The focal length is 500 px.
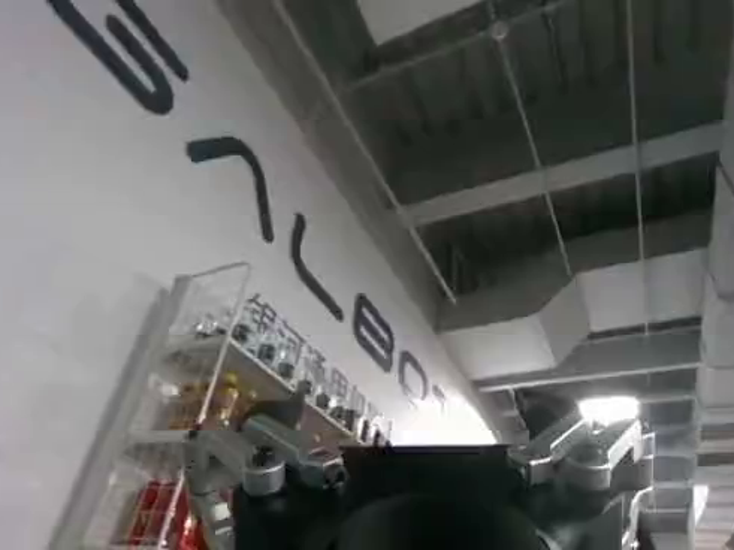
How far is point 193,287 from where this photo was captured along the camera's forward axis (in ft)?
5.068

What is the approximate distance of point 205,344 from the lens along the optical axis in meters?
1.458

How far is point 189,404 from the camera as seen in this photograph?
4.654 feet

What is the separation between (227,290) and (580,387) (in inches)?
140.42

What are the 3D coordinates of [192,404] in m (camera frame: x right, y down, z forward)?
(-0.495, 0.366, 1.414)

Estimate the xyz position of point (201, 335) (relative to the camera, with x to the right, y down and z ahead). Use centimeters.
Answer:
(-49.2, 18.0, 148.9)

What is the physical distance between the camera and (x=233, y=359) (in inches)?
60.98

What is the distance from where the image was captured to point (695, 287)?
3.430 meters

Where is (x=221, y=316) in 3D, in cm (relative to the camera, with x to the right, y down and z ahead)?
(-48.6, 13.9, 168.3)

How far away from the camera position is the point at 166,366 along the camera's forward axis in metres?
1.471

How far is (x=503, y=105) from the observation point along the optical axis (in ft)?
10.976

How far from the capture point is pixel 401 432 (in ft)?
10.424

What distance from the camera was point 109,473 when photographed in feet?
4.119
